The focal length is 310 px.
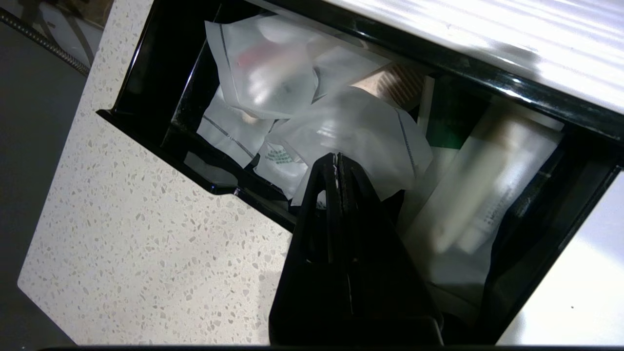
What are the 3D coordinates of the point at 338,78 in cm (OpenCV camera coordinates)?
(1.2, -4.7, 15.4)

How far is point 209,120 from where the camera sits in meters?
0.180

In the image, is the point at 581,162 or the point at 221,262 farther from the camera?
the point at 221,262

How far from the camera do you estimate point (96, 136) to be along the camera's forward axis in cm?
24.3

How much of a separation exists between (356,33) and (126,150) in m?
0.201

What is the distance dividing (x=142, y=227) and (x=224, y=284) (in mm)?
78

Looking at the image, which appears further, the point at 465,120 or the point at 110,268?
the point at 110,268

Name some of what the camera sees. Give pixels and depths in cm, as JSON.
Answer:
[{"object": "packets", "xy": [341, 131], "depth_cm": 13.1}]

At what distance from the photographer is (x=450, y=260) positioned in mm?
129

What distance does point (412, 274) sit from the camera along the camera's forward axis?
0.244ft

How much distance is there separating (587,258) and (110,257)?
33.6 centimetres

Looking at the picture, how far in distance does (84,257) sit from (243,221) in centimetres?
15.1

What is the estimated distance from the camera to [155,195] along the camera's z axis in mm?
224

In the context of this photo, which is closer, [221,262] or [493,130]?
[493,130]

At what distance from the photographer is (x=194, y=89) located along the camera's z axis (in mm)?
193

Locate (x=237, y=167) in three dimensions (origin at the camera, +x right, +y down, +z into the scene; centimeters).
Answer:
(-4.2, -0.4, 17.6)

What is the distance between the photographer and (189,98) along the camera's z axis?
0.194 metres

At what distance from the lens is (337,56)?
151 mm
